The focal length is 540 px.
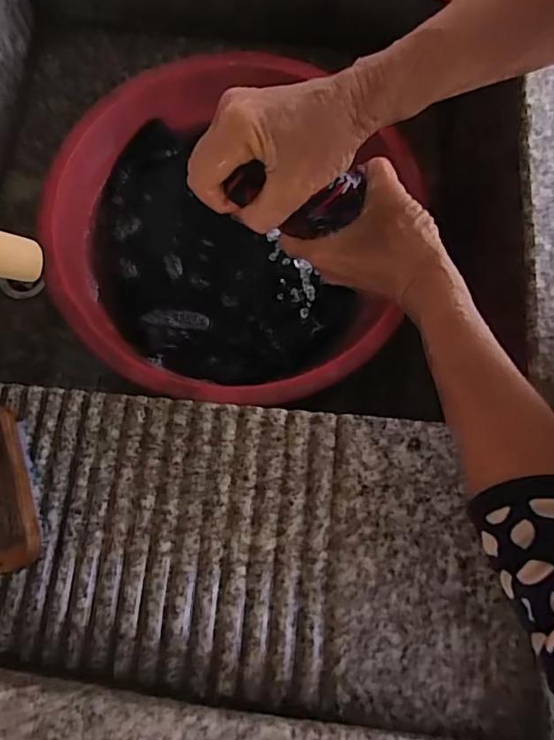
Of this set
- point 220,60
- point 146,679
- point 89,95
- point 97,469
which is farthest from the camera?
point 89,95

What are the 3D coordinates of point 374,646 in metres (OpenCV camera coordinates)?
(0.065, 0.195, 0.405)

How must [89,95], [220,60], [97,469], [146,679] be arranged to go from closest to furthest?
[146,679], [97,469], [220,60], [89,95]

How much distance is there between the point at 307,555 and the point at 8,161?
1.904 ft

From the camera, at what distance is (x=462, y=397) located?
0.972 feet

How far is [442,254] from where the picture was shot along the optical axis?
1.064ft

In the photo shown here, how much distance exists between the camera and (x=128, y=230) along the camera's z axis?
57.7 centimetres

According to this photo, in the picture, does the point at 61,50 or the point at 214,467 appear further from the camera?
the point at 61,50

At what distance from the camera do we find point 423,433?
44.1 cm

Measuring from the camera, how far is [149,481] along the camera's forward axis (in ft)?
1.45

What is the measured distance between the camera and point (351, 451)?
44.1 centimetres

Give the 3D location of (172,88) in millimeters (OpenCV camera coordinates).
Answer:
(-114, -298, 549)

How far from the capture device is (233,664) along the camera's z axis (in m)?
0.41

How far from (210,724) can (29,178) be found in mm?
604

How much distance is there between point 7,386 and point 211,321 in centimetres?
21.1

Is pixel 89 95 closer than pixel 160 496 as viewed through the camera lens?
No

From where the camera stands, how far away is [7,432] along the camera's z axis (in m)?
0.42

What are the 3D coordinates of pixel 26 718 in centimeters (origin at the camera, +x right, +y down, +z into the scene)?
(-15.9, 21.6, 33.2)

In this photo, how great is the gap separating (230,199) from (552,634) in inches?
10.23

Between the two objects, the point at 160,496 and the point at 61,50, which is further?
the point at 61,50

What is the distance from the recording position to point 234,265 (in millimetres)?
584

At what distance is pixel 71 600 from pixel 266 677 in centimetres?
16.0

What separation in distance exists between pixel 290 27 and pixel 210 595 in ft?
2.22
